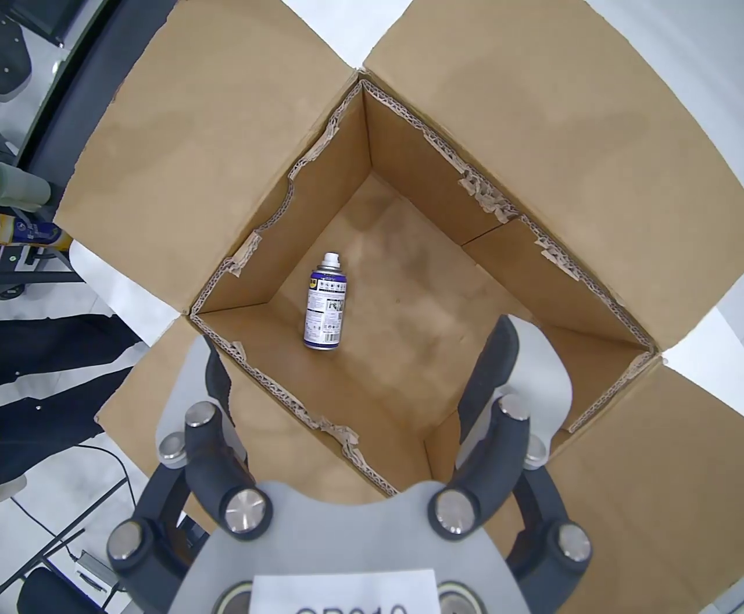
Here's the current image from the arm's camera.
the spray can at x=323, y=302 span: 116 millimeters.
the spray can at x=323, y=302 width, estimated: 45 millimeters.
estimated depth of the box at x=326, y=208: 318 millimeters.
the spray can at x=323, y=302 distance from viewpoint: 328 millimeters.
